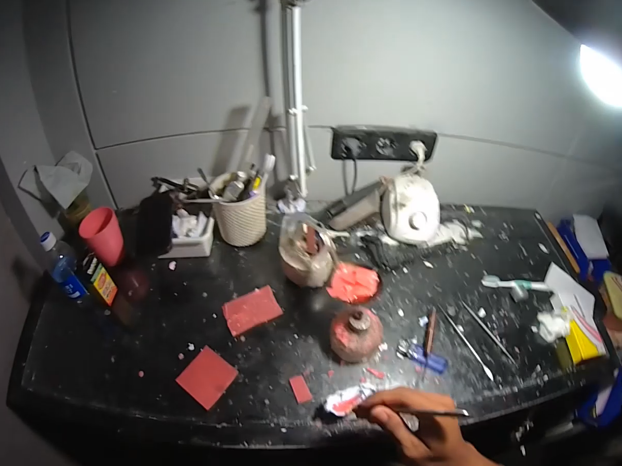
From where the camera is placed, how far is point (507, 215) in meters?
0.68

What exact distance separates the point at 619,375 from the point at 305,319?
0.77m

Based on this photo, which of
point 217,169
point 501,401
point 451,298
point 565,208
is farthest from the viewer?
point 565,208

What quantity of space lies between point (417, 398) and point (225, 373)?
0.27 m

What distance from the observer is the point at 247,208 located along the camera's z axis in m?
0.52

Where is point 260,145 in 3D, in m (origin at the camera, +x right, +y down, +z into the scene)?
(-0.102, -0.171, 0.604)

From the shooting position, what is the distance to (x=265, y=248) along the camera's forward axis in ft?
1.92

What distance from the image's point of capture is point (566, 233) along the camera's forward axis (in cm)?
73.9

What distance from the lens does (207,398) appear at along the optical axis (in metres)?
0.38

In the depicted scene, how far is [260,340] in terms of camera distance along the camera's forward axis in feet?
1.49

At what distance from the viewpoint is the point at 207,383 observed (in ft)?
1.30

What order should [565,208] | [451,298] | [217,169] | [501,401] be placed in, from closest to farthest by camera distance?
[501,401], [451,298], [217,169], [565,208]

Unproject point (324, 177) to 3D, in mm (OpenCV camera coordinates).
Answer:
(28, -116, 664)

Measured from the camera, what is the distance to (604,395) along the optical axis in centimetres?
40.0

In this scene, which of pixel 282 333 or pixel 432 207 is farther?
pixel 432 207

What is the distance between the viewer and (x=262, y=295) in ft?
1.66

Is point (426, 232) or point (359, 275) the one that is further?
point (426, 232)

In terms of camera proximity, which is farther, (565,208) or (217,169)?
(565,208)

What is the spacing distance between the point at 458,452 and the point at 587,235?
34.55 inches

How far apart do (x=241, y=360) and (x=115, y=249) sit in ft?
1.05

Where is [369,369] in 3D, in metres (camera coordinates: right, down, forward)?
(0.081, 0.197, 0.422)

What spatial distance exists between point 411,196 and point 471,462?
0.47 m

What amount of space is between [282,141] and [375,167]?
0.715ft
